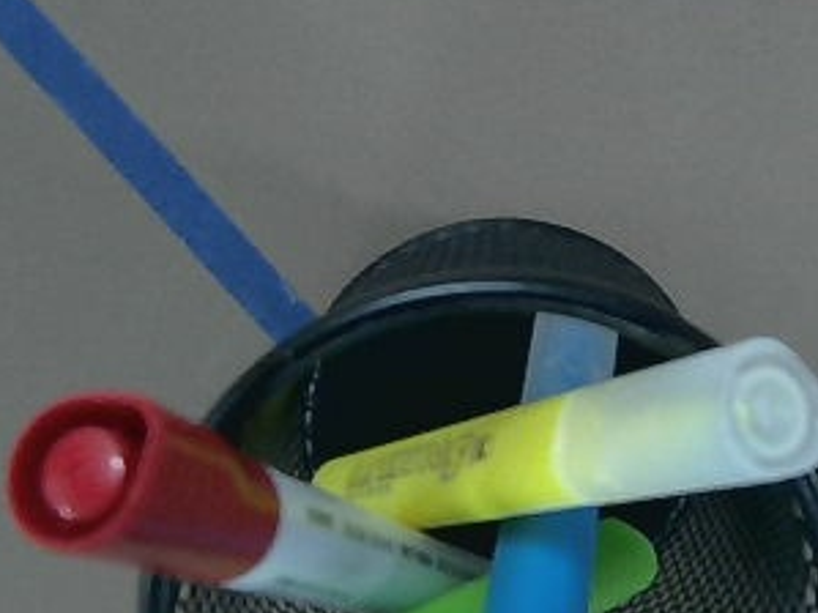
### Which of the red cap at (113, 477) or the slim yellow marker pen at (731, 414) would come nearer the other if slid leftward in the camera's view?
the slim yellow marker pen

### In image coordinates where x increases rightward, what sign, positive or negative, does the horizontal displacement from the slim yellow marker pen at (731, 414) to the red cap at (113, 477) have?
negative

